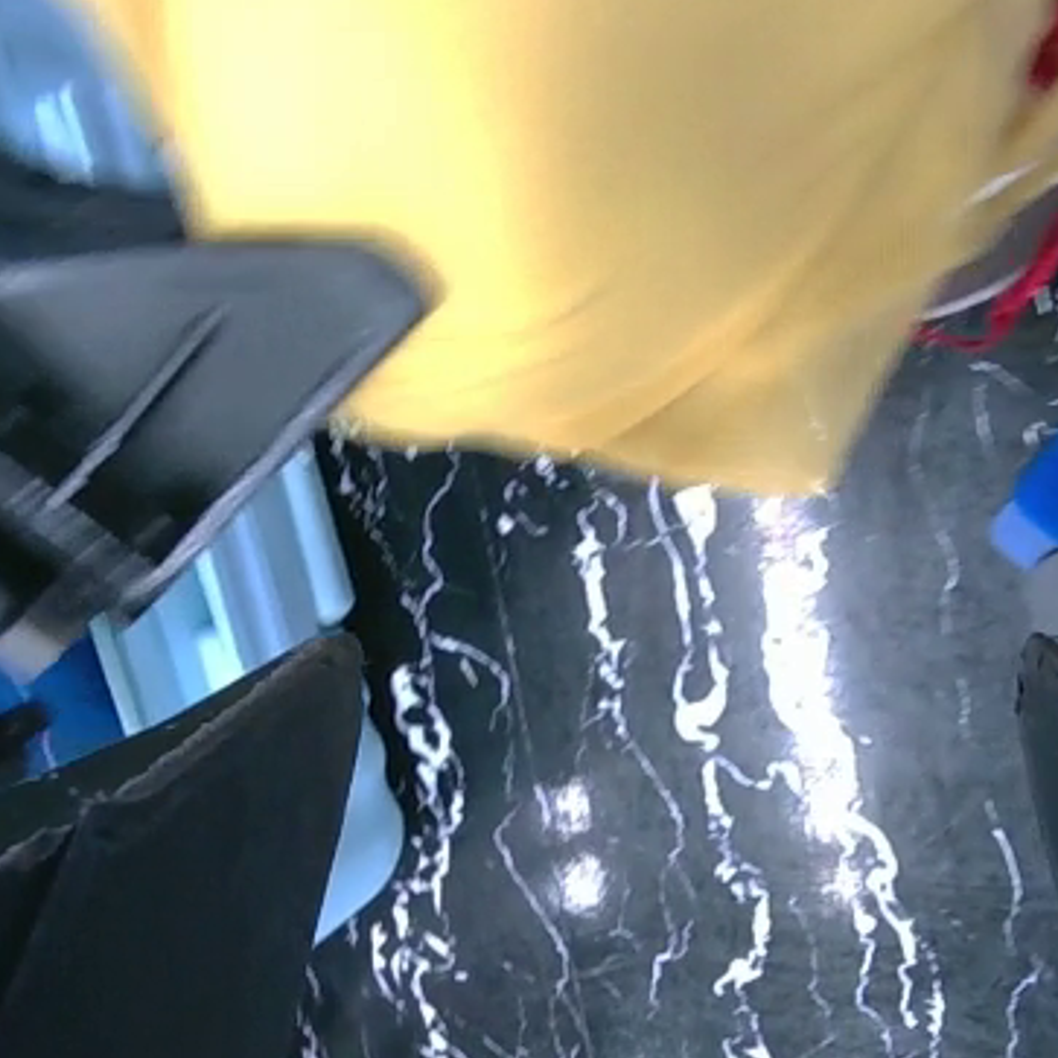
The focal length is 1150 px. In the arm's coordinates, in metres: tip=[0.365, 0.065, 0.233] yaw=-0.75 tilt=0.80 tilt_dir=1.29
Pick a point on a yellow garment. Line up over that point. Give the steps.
Yellow garment: at (665, 68)
Going straight down, the gripper lands at: (1004, 459)
Error right in the image: about -0.011 m
Error up in the image: about 0.078 m
Image right, in the arm's axes = (cos(yaw), sin(yaw)) = (cos(-0.75), sin(-0.75)) = (0.732, -0.682)
Image up, in the arm's axes = (-sin(yaw), cos(yaw)) = (0.682, 0.732)
Move = error right * image right + error up * image up = -0.011 * (0.732, -0.682) + 0.078 * (0.682, 0.732) = (0.045, 0.065) m
New position = tip + move = (0.365, 0.065) + (0.045, 0.065) = (0.410, 0.130) m
Distance to move = sqrt(0.045^2 + 0.065^2) = 0.079 m
Lined up to begin with (within 0.02 m)? 0.079 >= 0.02, so no
